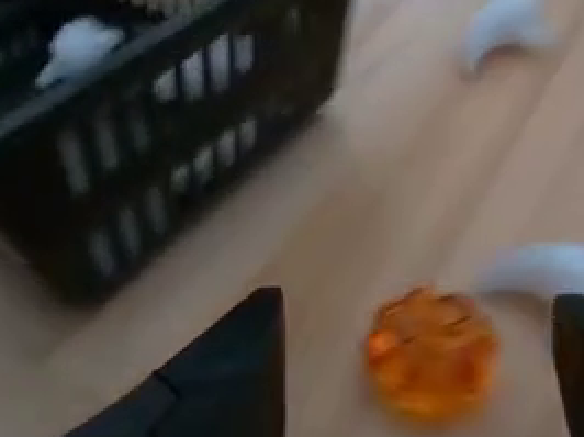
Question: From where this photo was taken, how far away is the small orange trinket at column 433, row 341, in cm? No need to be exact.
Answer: 12

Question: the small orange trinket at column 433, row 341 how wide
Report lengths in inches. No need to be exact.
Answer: 1

